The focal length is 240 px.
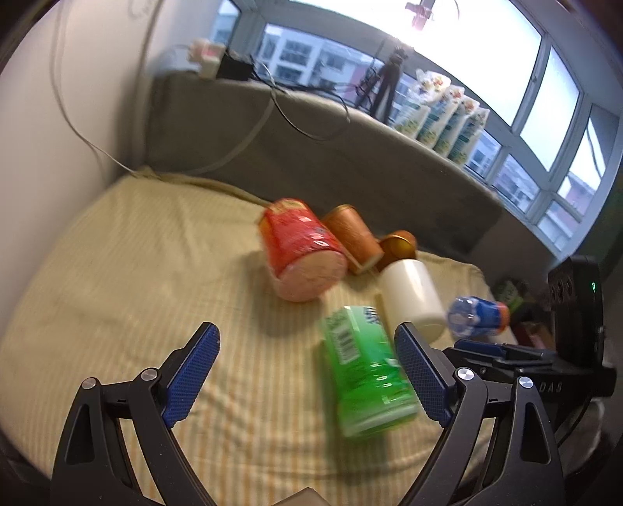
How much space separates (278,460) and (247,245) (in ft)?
0.830

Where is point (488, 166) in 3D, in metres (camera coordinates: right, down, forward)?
(1.159, -0.592, 1.120)

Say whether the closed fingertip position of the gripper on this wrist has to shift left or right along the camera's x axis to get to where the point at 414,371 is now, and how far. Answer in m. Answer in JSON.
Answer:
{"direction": "right", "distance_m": 0.046}

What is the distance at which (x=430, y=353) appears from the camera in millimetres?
81

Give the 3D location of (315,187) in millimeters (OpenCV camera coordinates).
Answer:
(17, -132, 427)

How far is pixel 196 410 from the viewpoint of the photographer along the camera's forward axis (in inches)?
5.75

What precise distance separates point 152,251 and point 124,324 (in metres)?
0.103

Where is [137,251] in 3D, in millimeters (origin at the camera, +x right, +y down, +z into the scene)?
(-202, -9, 234)

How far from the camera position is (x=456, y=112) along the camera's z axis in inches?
18.64

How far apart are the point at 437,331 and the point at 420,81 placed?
0.627 meters

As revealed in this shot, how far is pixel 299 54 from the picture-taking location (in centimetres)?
81.4

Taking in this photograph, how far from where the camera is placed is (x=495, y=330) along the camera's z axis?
294mm

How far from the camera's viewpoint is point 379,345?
0.601 ft

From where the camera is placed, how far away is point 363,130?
0.363 meters

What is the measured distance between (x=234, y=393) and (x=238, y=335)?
0.192 feet

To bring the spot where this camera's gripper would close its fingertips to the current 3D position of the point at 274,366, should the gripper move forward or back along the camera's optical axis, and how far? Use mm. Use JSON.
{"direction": "forward", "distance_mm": 71}

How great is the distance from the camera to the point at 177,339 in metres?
0.185

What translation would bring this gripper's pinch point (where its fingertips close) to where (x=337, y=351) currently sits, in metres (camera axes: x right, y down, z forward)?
(0.026, 0.045, 0.064)

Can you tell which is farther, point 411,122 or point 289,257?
point 411,122

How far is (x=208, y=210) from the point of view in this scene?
0.336 meters

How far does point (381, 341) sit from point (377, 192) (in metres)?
0.331

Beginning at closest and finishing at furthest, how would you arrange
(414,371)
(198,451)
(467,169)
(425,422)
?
(414,371) < (198,451) < (425,422) < (467,169)

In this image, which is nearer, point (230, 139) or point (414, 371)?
point (414, 371)

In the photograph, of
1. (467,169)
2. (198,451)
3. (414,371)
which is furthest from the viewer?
(467,169)

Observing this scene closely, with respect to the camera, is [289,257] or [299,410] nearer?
[299,410]

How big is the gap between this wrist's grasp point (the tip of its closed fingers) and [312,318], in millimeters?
133

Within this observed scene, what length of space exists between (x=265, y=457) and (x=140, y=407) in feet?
0.452
